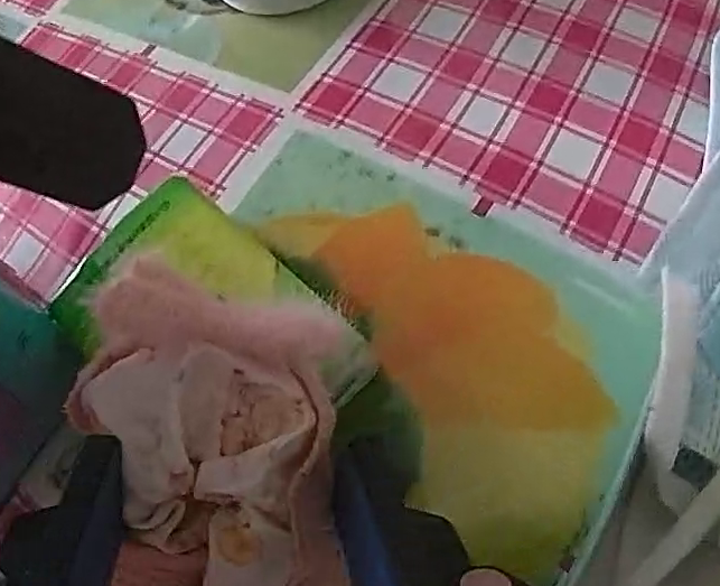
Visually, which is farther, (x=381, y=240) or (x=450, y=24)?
(x=450, y=24)

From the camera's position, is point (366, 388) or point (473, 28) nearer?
point (366, 388)

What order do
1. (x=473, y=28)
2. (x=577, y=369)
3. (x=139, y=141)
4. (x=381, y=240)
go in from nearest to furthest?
(x=139, y=141) → (x=577, y=369) → (x=381, y=240) → (x=473, y=28)

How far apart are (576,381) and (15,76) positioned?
0.119 m

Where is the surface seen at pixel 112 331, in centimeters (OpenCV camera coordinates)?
(-4.0, 0.6, 10.8)

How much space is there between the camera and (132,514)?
10.4 centimetres

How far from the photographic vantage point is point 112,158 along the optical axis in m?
0.092

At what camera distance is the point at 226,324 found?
0.351ft

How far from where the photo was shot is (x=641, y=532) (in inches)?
4.49

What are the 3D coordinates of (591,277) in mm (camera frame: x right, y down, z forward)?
(52, -3, 149)

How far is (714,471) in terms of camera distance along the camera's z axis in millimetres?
109

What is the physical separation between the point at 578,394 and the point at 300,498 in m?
0.065

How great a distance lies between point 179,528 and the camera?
0.348 feet

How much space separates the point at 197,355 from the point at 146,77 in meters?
0.129

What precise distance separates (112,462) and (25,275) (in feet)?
0.340

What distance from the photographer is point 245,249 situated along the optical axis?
0.469 feet

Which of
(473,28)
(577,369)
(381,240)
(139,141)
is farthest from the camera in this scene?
(473,28)

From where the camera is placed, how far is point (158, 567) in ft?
0.348

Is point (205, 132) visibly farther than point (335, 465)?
Yes

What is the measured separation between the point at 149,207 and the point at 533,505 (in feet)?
0.348

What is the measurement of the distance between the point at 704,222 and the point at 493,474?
6.4 cm

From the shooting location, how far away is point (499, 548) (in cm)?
13.0

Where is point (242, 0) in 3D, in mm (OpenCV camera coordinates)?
(-33, -89, 195)
